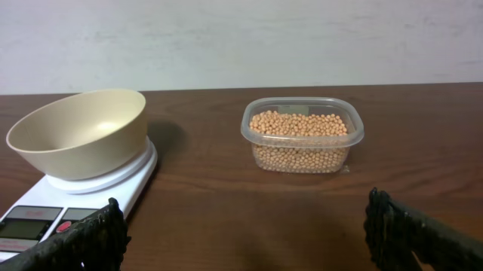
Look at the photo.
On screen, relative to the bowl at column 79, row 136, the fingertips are lower.
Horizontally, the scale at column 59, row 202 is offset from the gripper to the left.
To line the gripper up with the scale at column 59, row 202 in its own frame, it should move 0.229 m left and 0.135 m down.
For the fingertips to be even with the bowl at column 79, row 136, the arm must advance 0.278 m.
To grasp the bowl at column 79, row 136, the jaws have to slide left.
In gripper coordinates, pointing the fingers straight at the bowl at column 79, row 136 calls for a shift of 0.257 m left and 0.094 m down.
